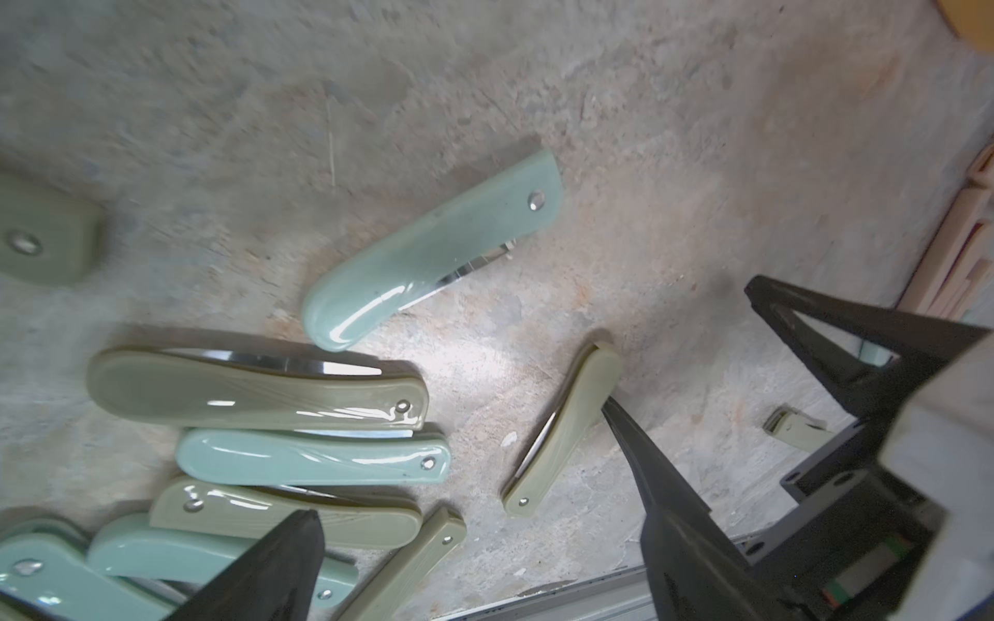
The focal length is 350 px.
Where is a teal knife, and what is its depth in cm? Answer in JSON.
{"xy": [461, 238], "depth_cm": 11.4}
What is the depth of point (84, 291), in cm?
9.2
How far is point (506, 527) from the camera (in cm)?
19.8
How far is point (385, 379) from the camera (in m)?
0.128
